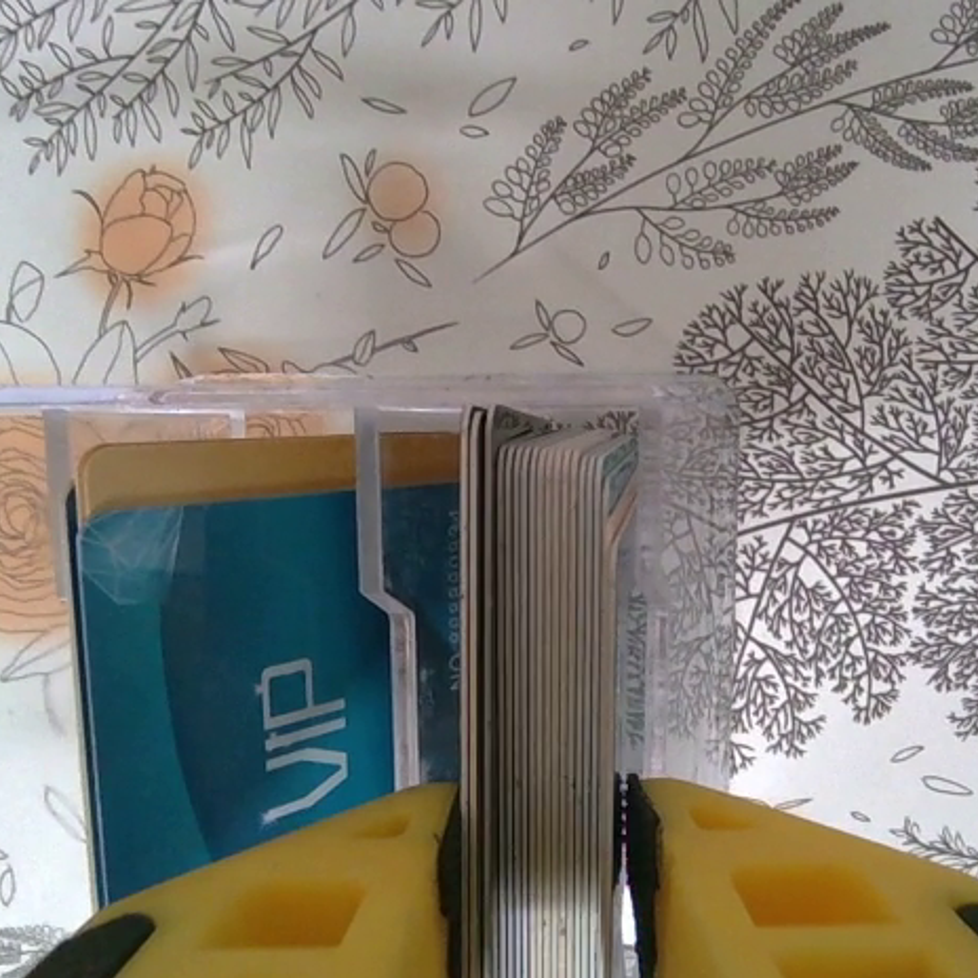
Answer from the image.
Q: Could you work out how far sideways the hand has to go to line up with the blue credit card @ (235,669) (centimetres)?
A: Left: 3.6 centimetres.
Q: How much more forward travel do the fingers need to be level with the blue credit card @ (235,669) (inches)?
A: 0.3 inches.
